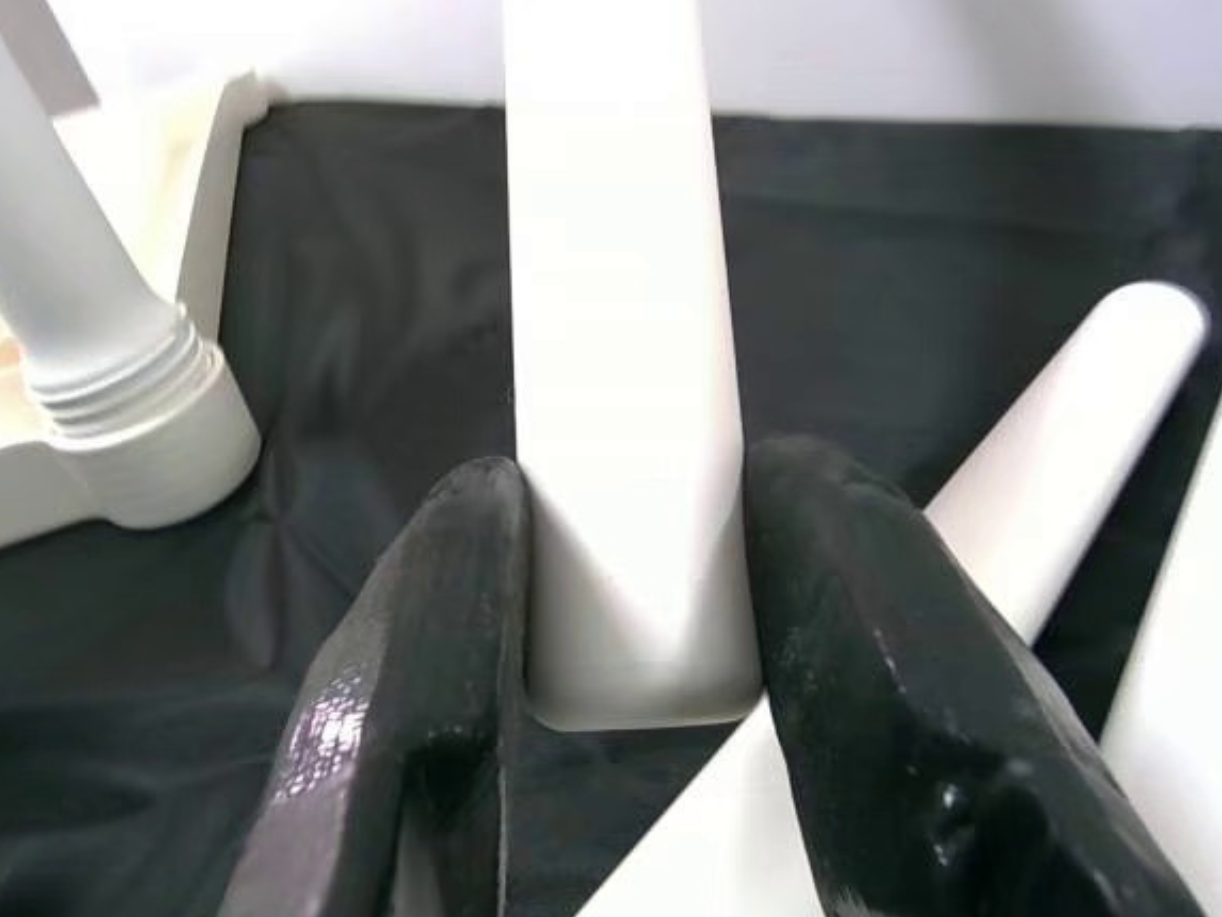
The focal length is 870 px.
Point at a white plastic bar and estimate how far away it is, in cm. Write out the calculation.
Pixel: (623, 363)
Endpoints: (514, 321), (729, 312)
Size in pixels = √((729 - 514)² + (321 - 312)²) = 215 px
True size ≈ 2.4 cm
Distance = focal length · true size / size in pixels = 870 · 2.4 / 215 = 9.7 cm
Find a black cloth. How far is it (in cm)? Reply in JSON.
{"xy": [75, 783], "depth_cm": 19.0}
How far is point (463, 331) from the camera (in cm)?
32.8
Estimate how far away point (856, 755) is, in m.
0.063
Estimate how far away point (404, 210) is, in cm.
41.7
